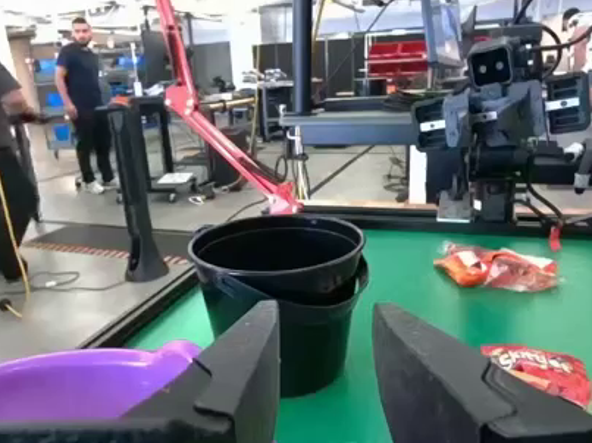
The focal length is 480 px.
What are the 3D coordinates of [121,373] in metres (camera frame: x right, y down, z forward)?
(-0.072, 0.063, 0.192)

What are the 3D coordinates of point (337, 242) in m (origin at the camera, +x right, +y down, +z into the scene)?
(0.037, 0.019, 0.430)

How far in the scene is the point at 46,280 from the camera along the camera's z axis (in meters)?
2.825

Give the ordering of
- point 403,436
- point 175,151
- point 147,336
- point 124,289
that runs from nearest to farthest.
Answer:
point 403,436 < point 147,336 < point 124,289 < point 175,151

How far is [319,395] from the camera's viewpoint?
0.375 m

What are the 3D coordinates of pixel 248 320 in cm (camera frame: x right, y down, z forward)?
(-0.9, 1.9, 9.1)

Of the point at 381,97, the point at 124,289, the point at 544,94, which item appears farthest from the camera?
the point at 124,289

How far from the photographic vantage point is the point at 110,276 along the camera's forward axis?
9.345ft

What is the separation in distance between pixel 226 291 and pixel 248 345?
0.258 m

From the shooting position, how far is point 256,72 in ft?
17.985

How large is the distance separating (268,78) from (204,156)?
1.314 meters

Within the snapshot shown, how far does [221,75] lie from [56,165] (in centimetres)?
226.9

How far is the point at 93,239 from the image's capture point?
3.448m

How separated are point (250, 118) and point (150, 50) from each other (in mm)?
1727

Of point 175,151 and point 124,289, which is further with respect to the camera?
point 175,151

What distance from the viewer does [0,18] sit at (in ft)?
15.082

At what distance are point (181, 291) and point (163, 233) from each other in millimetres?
3124

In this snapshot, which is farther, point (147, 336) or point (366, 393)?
point (147, 336)

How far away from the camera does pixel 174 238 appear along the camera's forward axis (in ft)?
11.299

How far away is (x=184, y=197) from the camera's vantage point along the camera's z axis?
180.04 inches

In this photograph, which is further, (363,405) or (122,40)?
(122,40)

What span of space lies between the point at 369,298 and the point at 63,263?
304.1 centimetres

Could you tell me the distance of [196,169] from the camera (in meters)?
5.048
